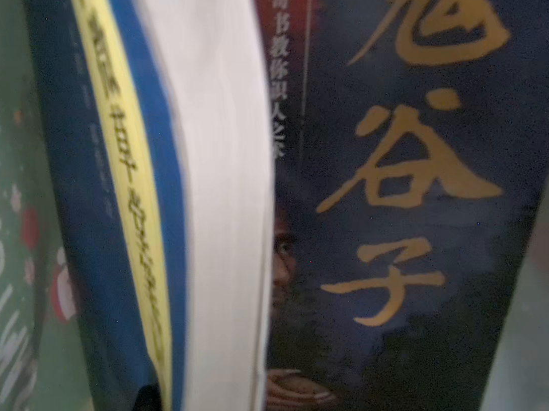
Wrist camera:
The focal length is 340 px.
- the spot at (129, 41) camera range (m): 0.048
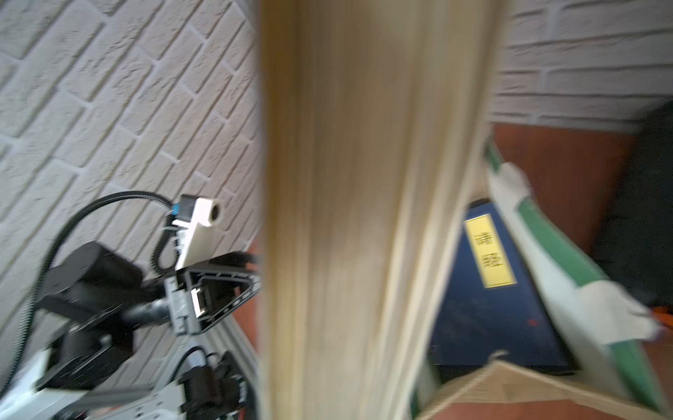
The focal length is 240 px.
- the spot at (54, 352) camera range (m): 0.249
